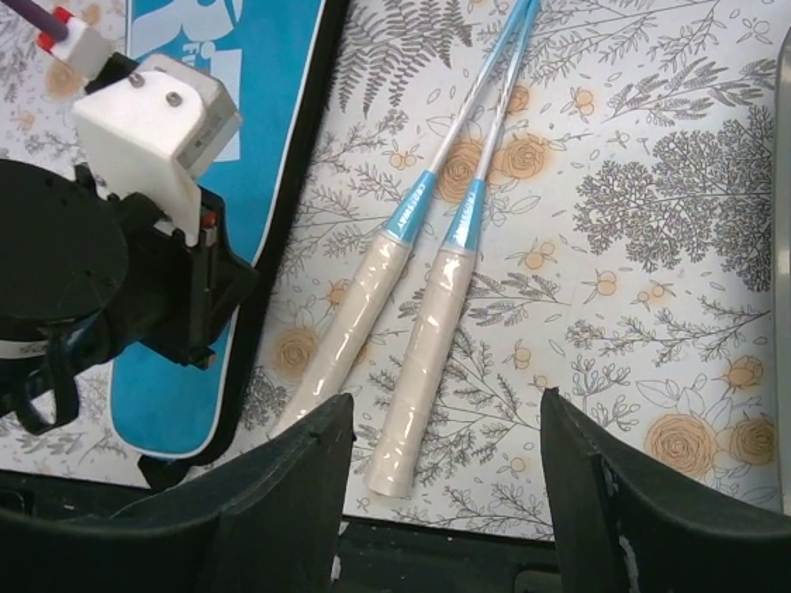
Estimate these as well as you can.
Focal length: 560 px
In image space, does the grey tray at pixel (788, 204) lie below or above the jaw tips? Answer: above
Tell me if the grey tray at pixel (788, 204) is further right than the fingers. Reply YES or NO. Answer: YES
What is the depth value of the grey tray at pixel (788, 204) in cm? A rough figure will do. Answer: 26
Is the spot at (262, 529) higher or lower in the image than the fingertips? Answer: lower
